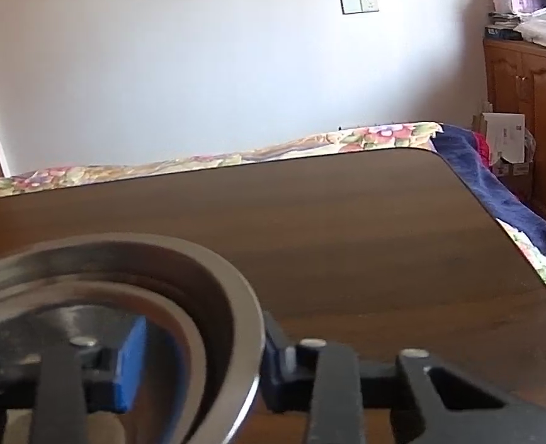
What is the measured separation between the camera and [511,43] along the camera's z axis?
56.55 inches

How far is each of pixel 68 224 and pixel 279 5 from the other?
1621 millimetres

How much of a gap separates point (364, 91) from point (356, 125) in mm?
147

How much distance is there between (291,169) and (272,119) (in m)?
1.57

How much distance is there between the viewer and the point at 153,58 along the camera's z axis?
1.75 meters

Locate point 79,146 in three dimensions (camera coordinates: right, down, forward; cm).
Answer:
(-87.2, -34.6, 190.6)

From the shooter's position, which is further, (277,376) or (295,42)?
(295,42)

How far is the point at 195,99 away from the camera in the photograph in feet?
6.01

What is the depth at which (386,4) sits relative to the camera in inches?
65.30

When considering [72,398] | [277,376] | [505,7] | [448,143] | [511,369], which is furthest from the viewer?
[505,7]

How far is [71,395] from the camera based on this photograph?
0.07 meters

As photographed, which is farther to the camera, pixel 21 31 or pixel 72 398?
pixel 21 31

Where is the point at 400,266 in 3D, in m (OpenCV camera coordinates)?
(0.062, 0.021, 0.212)

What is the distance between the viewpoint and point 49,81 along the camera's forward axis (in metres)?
1.77

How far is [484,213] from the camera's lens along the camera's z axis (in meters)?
0.24

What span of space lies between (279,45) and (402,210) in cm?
163.4

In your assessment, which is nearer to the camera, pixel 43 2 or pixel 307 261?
pixel 307 261

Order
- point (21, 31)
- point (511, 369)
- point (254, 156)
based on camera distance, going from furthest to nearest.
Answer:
point (21, 31) → point (254, 156) → point (511, 369)

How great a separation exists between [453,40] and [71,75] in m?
1.66

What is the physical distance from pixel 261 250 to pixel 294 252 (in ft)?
0.06

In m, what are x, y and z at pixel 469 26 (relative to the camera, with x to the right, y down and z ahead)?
(0.862, -0.809, 1.677)

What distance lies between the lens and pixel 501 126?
61.91 inches

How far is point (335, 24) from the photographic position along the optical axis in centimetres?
170.2
